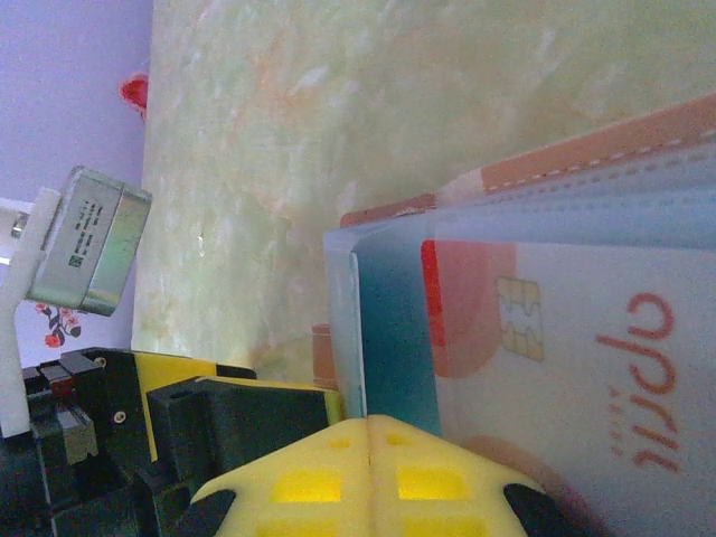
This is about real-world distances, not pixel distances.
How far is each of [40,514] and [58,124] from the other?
1.585 feet

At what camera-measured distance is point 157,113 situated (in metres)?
0.382

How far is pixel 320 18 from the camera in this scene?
0.180m

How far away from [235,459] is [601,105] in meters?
0.124

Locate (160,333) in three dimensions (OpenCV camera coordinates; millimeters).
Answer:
(-172, 56, 373)

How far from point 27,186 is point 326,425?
0.495m

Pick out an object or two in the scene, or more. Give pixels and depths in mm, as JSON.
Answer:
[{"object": "credit card", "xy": [559, 335], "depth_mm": 75}]

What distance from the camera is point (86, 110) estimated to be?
0.474 meters

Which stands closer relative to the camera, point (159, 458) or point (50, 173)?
point (159, 458)

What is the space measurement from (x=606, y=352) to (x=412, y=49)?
0.369ft

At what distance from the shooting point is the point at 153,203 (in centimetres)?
38.9

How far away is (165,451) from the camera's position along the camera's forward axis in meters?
0.114

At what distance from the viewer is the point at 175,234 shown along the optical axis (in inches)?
13.39

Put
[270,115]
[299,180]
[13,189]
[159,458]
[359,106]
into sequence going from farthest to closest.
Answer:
1. [13,189]
2. [270,115]
3. [299,180]
4. [359,106]
5. [159,458]

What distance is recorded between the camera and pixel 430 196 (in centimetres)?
13.2

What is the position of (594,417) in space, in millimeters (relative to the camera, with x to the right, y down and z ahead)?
(37, 24, 69)

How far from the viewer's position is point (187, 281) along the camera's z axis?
0.315 meters

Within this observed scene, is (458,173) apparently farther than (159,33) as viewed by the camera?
No
